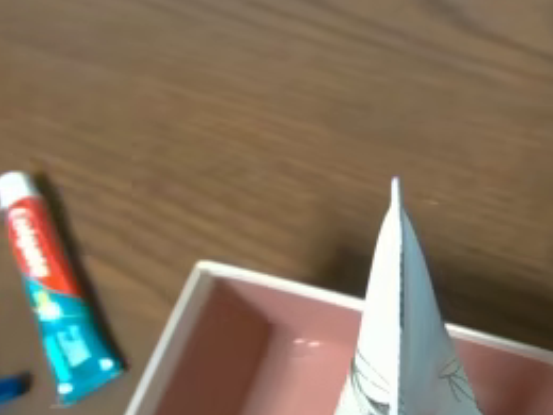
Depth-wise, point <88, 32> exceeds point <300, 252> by 12.3 centimetres.
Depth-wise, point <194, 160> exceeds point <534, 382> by 17.1 centimetres.
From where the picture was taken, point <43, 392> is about 38.8 centimetres away.
